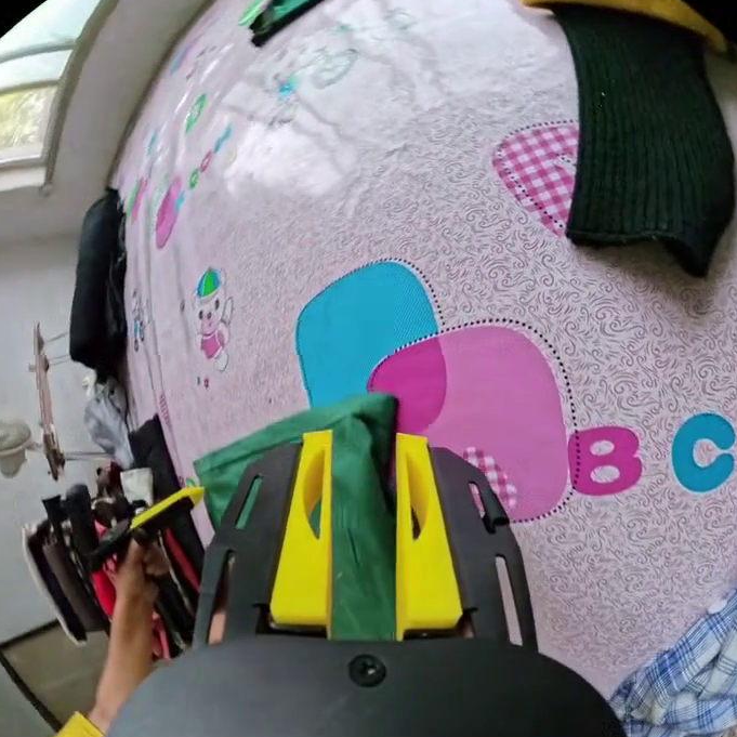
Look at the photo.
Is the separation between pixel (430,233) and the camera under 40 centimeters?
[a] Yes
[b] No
a
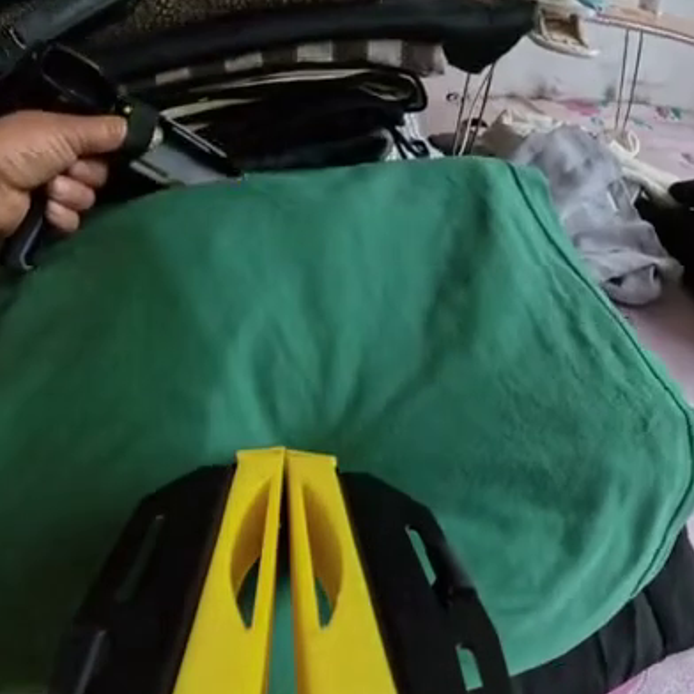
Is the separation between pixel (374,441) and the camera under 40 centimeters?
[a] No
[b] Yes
b
